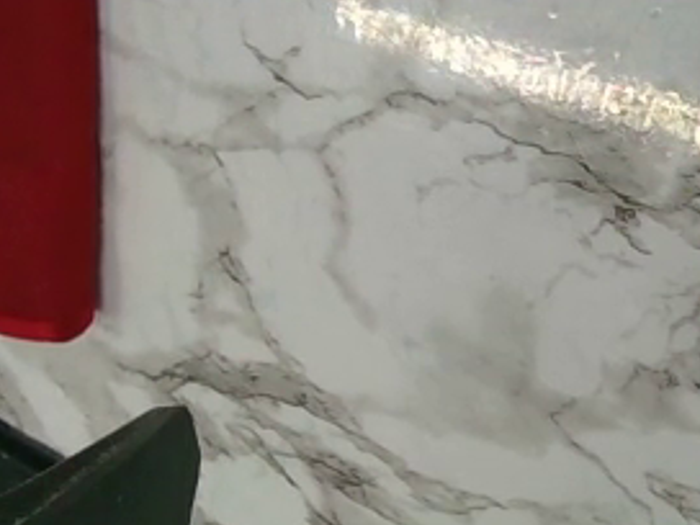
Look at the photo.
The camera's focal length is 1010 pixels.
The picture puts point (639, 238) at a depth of 24.6 cm.
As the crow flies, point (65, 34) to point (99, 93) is 2.3 cm.
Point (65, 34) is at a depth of 32.2 cm.
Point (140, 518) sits 12.8 cm from the camera.
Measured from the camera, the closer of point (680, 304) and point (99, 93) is point (680, 304).
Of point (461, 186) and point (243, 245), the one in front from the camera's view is point (461, 186).
